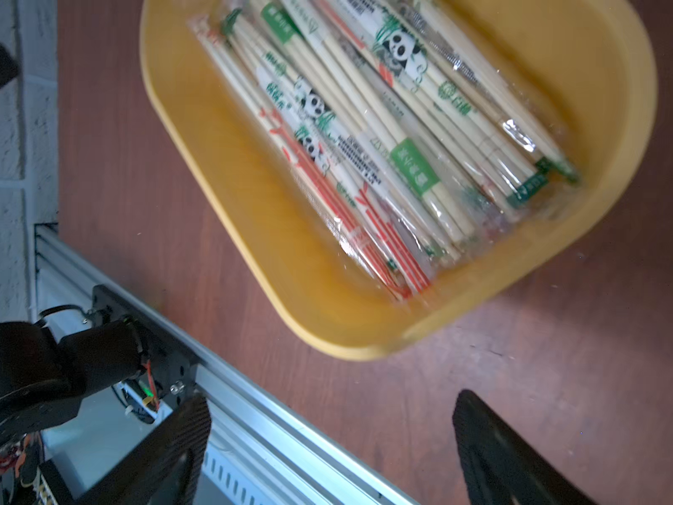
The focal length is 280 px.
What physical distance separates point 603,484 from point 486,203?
0.14m

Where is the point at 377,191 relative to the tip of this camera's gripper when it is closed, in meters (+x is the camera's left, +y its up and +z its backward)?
(-0.022, 0.081, -0.061)

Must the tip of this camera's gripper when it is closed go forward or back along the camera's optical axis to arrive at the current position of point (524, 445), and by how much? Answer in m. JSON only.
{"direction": "back", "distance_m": 0.021}

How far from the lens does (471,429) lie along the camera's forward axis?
0.293 ft

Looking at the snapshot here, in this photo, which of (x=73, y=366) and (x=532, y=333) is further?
(x=73, y=366)

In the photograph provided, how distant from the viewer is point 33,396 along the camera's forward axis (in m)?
0.24

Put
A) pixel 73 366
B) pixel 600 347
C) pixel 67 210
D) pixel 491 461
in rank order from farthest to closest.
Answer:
pixel 67 210 > pixel 73 366 > pixel 600 347 > pixel 491 461

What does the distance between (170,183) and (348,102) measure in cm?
20.2

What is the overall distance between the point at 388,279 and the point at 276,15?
6.40 inches

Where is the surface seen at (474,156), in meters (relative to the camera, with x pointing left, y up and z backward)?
(-0.068, 0.044, -0.138)

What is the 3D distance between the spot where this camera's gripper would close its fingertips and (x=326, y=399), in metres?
0.14

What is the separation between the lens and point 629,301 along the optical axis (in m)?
0.13

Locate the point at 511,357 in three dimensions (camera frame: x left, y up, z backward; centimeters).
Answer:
(-9.6, -5.4, -15.6)

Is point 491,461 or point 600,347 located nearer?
point 491,461

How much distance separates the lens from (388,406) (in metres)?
0.20

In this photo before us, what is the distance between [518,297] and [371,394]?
0.374 feet

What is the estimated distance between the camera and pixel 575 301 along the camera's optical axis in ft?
0.46

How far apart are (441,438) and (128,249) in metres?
0.35

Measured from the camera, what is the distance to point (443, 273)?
5.72 inches

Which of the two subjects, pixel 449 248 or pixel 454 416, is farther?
pixel 449 248

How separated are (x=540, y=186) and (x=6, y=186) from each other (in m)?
0.64

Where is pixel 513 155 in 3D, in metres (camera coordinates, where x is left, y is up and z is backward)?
(-0.082, 0.042, -0.130)

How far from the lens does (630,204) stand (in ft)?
0.42

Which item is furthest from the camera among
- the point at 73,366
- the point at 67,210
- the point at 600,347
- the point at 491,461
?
the point at 67,210

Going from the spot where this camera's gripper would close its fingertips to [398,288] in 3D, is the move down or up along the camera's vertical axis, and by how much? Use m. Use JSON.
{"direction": "up", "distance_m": 0.031}

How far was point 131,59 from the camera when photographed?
11.07 inches

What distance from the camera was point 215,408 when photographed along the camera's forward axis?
28.5 centimetres
